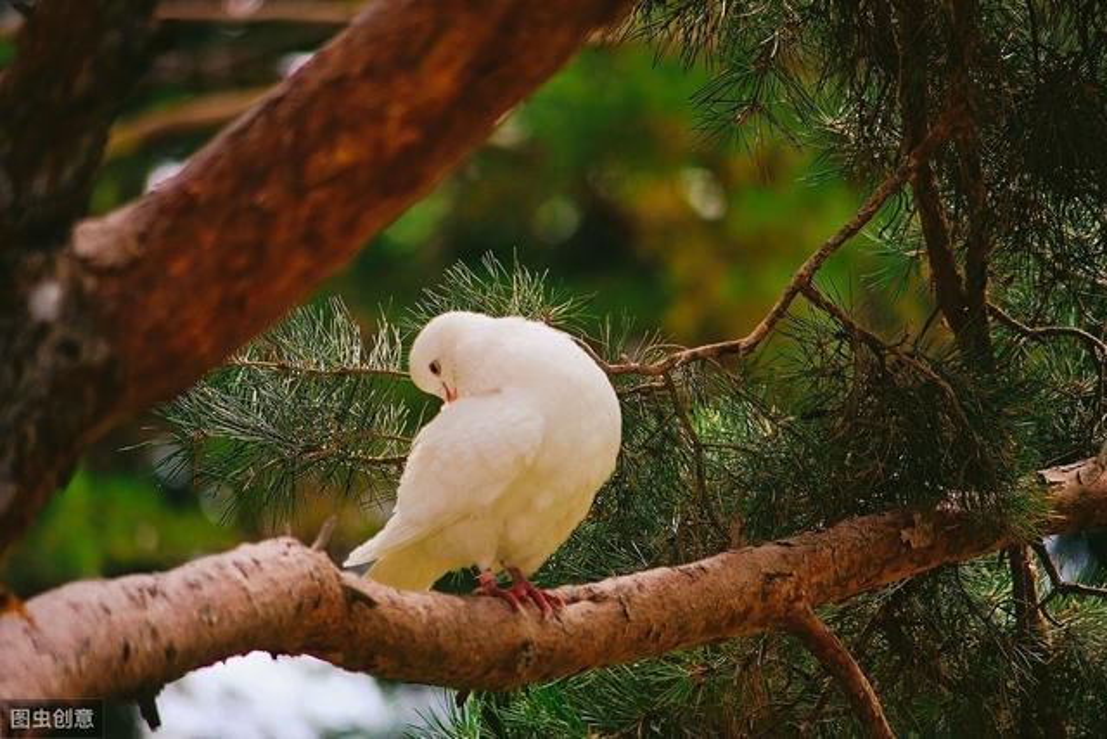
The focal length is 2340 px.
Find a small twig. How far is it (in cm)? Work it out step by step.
Pixel: (799, 274)
Edge pixels: (613, 374), (948, 135)
Span in the image = sqrt((948 - 613)^2 + (374 - 135)^2) = 412 px
Real span ≈ 29.0 cm
Depth = focal length * real span / span in the image = 2340 * 29.0 / 412 = 164.7 cm
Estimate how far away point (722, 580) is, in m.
1.555
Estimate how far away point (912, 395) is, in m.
1.661
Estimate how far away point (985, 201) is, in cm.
170.5
